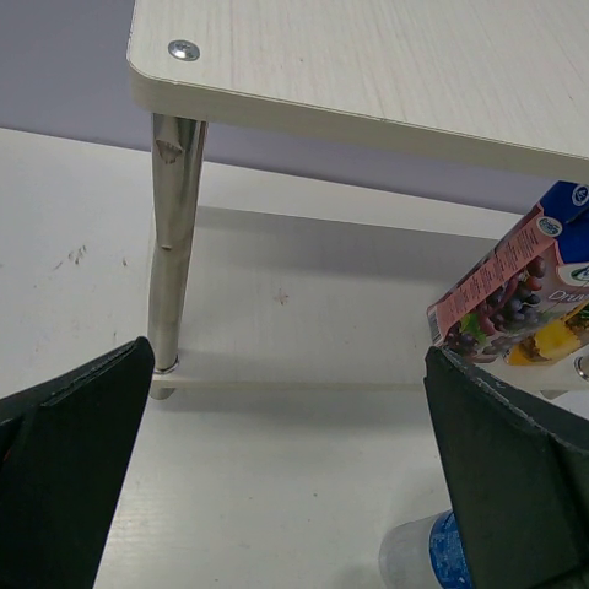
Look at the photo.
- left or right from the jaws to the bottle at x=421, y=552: right
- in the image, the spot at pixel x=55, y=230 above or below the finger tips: above
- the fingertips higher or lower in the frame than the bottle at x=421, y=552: higher
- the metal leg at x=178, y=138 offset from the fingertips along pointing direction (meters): 0.104
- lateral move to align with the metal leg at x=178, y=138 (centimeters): 5.1 to the left
